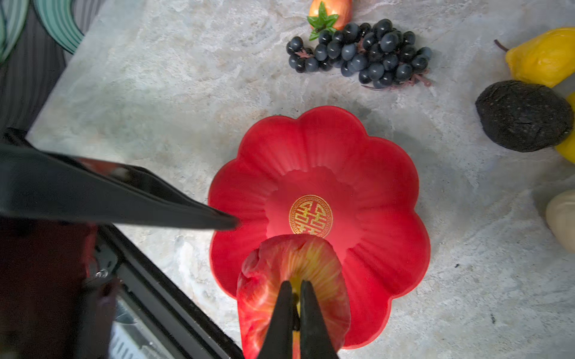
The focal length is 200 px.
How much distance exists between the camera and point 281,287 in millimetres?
87

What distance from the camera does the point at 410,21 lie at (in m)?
0.284

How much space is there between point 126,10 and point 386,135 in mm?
544

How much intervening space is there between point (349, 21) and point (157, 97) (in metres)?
0.337

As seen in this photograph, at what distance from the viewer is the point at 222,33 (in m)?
0.347

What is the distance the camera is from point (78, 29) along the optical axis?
1.461 ft

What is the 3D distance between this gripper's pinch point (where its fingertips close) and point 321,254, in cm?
2.2

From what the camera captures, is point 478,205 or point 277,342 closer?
point 277,342

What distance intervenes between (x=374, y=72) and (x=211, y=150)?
0.256m

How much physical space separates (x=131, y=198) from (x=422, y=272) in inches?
9.34

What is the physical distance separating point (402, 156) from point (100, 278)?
0.261 m

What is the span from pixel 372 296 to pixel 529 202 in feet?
0.680

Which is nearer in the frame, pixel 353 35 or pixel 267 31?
pixel 353 35

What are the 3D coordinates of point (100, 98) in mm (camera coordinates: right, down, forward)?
(-376, -140, 388)

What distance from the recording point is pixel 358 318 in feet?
0.712

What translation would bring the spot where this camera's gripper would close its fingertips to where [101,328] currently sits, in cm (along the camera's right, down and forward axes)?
(-11.1, 3.1, 2.1)

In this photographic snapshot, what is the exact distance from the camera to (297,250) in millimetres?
103

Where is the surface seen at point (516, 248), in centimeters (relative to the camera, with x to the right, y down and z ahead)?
(24.9, 7.6, 22.7)

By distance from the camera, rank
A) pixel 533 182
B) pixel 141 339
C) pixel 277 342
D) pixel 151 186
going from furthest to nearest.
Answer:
pixel 141 339
pixel 533 182
pixel 151 186
pixel 277 342

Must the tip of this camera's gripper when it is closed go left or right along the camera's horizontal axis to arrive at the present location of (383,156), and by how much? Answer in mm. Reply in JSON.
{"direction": "right", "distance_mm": 100}

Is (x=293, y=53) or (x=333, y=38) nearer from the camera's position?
(x=333, y=38)

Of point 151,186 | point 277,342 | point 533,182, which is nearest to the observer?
point 277,342

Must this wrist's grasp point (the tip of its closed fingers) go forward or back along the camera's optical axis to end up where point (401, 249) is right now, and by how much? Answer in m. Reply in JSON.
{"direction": "forward", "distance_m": 0.126}

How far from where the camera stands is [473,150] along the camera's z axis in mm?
249

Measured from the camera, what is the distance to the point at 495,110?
8.57 inches

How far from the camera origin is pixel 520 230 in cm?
22.9

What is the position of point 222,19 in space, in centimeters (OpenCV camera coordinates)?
(-12.8, -25.6, 35.2)
